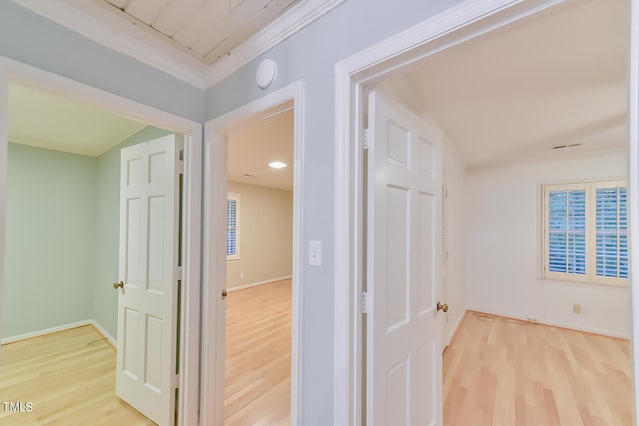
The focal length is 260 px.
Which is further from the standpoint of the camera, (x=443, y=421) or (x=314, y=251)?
(x=443, y=421)

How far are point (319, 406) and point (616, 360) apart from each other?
359 cm

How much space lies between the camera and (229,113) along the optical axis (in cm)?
161

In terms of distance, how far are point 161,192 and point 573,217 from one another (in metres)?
5.00

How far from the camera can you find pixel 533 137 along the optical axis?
9.57 ft

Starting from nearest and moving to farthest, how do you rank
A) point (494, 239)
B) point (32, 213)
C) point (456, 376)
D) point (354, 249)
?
point (354, 249) → point (456, 376) → point (32, 213) → point (494, 239)

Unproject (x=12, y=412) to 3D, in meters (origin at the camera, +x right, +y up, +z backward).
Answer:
(-2.24, -1.46, -1.93)

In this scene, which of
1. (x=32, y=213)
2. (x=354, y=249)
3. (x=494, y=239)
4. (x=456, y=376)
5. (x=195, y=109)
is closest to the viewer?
(x=354, y=249)

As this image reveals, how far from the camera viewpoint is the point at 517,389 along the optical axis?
2283mm

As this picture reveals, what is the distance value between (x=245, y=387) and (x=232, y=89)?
2393 millimetres

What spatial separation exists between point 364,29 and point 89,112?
8.50 ft

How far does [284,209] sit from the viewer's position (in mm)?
7160

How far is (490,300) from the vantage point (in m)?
4.20

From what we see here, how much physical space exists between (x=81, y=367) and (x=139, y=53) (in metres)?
2.96

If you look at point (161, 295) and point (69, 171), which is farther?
point (69, 171)

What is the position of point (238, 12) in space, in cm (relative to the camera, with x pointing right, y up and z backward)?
(-39, 97, -127)

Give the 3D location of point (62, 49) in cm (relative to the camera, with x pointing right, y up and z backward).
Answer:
(-119, 75, -122)

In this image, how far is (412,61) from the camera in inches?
39.3

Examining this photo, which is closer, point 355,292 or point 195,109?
point 355,292

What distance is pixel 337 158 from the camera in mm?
1121

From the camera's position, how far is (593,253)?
354 cm

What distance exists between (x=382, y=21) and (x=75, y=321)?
4.82m

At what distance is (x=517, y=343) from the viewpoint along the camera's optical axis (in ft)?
10.4
